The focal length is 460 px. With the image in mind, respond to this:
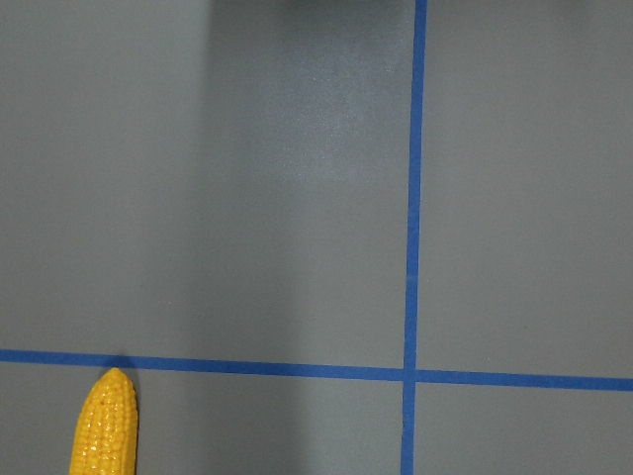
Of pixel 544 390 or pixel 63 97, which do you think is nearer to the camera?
pixel 544 390

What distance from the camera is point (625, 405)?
1.218ft

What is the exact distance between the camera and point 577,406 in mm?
372

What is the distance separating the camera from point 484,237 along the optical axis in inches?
15.15

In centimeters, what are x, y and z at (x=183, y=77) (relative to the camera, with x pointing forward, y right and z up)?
(40.2, -11.7, 13.9)

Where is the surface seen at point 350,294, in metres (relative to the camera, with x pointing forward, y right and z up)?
(0.382, 0.028, -0.049)

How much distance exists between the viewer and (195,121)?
1.305 ft

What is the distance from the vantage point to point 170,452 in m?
0.374

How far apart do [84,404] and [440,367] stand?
0.285m

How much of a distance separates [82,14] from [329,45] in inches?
8.82

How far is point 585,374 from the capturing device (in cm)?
37.4

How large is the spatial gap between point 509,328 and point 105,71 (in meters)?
0.412

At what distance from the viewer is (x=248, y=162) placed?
1.292ft

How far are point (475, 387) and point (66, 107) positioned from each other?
0.424 m

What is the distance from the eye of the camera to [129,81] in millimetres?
402

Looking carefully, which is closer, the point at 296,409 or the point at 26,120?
the point at 296,409

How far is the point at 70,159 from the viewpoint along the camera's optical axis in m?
0.396

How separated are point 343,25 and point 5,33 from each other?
0.304 meters

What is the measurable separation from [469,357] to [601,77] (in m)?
0.269

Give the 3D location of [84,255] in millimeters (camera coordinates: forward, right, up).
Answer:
(388, -198, -17)

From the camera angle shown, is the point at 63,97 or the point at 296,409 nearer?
the point at 296,409
